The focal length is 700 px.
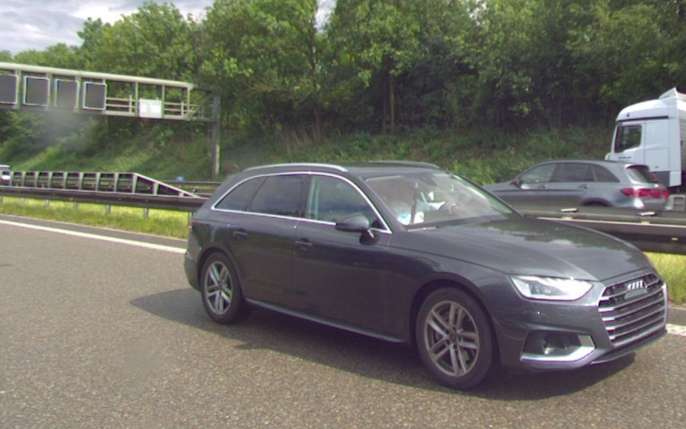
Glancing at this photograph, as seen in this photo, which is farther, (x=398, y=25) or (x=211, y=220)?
(x=398, y=25)

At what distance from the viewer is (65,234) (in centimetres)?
1568

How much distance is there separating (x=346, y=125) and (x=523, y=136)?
18.5 meters

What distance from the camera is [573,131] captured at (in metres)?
39.5

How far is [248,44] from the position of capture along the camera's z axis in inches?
2185

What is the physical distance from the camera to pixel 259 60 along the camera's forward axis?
60.7m

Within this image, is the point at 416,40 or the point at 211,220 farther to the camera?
the point at 416,40

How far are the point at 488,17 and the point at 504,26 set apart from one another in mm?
4299

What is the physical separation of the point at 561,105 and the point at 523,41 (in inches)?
194

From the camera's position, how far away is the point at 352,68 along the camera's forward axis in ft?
168

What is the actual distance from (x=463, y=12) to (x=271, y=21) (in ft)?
57.6

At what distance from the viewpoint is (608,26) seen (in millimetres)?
37612

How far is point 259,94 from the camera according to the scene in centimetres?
6062

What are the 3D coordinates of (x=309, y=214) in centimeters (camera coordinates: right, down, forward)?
(-26, -1, 597)

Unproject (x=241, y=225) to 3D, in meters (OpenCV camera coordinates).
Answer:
(-0.83, 0.08, 6.19)

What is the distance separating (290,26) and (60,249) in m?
46.7

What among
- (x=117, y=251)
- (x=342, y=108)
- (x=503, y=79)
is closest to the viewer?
(x=117, y=251)

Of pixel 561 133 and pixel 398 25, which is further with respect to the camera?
pixel 398 25

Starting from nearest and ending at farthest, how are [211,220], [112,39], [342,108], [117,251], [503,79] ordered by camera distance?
1. [211,220]
2. [117,251]
3. [503,79]
4. [342,108]
5. [112,39]

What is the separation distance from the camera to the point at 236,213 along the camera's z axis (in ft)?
20.5

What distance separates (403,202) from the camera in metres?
6.96

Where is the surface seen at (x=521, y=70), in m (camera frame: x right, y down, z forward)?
(10.75, -8.37, 40.84)

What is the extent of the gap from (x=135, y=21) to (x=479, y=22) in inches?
1709
